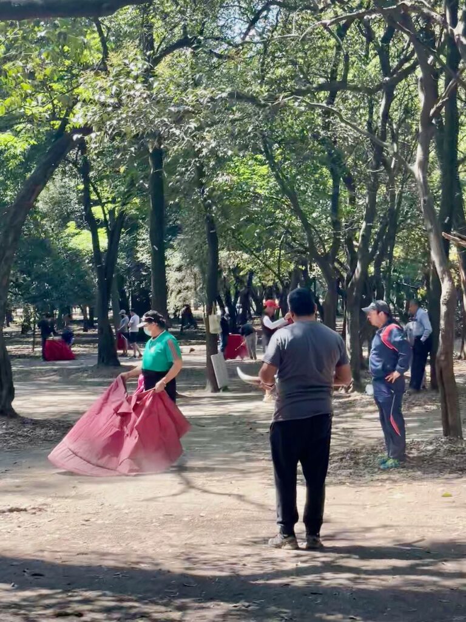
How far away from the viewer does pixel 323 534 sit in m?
7.40

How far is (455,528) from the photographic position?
750 centimetres

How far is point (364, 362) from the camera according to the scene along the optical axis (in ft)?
85.7

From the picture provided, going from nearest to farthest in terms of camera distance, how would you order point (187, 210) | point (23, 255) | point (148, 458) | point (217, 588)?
point (217, 588)
point (148, 458)
point (187, 210)
point (23, 255)

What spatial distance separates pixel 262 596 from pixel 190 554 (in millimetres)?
1181

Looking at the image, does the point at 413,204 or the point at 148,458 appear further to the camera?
the point at 413,204

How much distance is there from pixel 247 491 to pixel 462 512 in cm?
216

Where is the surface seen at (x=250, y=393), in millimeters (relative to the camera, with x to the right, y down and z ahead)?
(374, 1717, 20531)

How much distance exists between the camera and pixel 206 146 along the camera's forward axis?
14.8m

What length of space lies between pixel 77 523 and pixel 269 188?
1643cm

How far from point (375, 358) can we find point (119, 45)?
11.1 metres

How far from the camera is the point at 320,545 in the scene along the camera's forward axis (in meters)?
6.89

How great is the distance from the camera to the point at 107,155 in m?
20.9

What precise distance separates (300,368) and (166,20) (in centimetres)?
1226

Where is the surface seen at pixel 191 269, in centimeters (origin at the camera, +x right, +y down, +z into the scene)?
(-179, -179, 4231)

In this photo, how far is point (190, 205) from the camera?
2209cm

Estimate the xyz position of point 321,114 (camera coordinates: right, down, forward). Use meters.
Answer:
(1.47, -3.26, 16.33)

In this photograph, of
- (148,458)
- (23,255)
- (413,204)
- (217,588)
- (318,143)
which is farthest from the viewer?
(23,255)

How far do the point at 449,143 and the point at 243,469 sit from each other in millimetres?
7336

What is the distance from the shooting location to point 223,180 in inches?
724

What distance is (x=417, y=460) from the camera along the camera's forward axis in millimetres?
10461

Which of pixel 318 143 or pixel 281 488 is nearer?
pixel 281 488

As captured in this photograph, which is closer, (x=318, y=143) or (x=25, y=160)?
(x=318, y=143)
